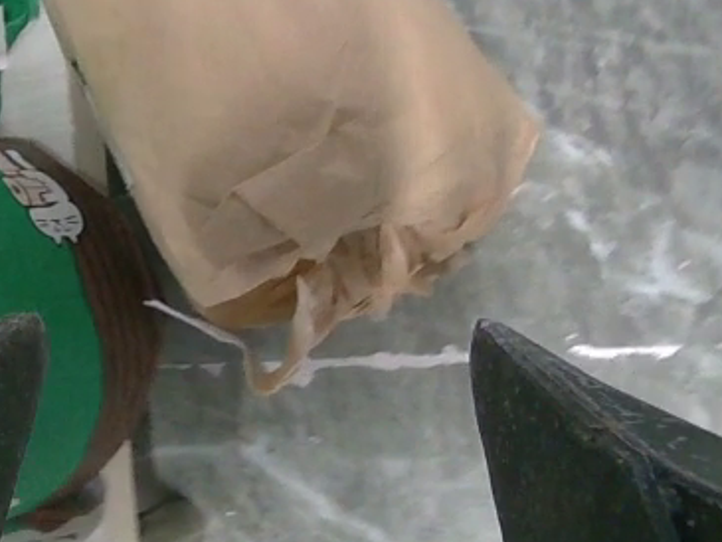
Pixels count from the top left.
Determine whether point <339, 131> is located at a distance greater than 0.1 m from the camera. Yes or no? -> Yes.
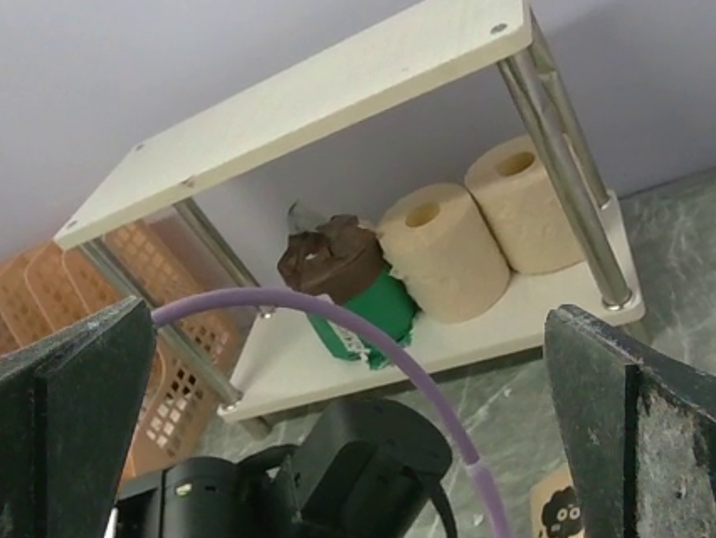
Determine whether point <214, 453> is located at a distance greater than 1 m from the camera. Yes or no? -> No.
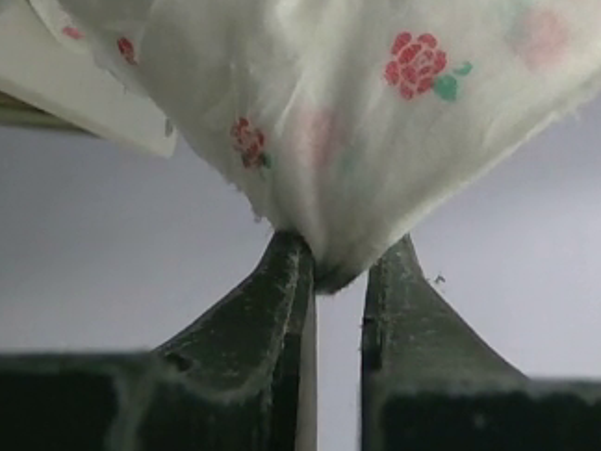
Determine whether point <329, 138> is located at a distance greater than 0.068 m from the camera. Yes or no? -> Yes.
